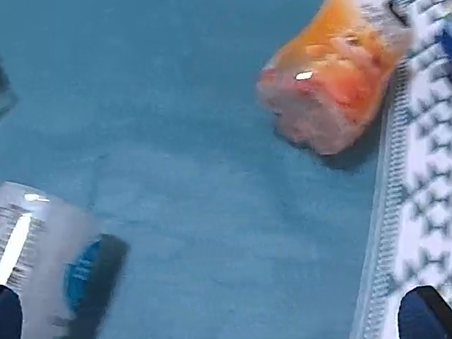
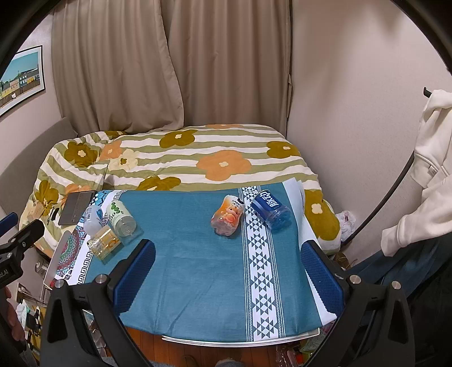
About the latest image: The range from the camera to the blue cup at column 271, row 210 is 38.7 cm.
